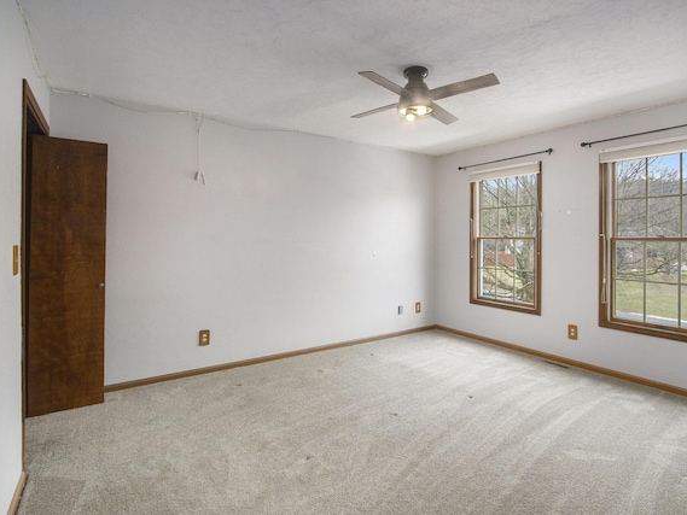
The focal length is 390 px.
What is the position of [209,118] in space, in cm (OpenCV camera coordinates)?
(-123, -128, 362)

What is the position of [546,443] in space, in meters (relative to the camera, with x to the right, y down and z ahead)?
(1.24, 1.14, 2.32)

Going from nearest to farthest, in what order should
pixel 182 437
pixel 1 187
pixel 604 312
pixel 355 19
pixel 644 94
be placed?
pixel 1 187, pixel 355 19, pixel 182 437, pixel 644 94, pixel 604 312

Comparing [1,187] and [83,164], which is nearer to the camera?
[1,187]

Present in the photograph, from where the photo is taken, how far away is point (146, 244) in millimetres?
3359

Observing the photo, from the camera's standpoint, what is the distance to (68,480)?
2.05 meters

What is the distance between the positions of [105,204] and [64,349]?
1.08 m

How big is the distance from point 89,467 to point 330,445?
130cm

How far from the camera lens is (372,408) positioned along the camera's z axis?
284 cm

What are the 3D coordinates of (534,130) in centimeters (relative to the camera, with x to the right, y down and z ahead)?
(199, -132, 395)

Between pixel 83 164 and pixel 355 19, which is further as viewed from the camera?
pixel 83 164

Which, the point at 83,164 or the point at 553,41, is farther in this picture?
the point at 83,164

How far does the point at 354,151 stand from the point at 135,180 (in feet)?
7.57

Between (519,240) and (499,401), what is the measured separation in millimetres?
2052

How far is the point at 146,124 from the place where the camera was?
3.35 metres

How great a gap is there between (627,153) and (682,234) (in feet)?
2.70

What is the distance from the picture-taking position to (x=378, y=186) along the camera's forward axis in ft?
15.5

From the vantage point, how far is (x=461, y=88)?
2270 mm

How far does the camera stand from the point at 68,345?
285 cm

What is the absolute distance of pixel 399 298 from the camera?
495cm

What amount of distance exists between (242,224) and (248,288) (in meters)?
0.63

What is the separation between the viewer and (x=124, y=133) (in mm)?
3270

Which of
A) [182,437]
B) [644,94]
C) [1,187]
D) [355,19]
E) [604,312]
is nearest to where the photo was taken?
[1,187]
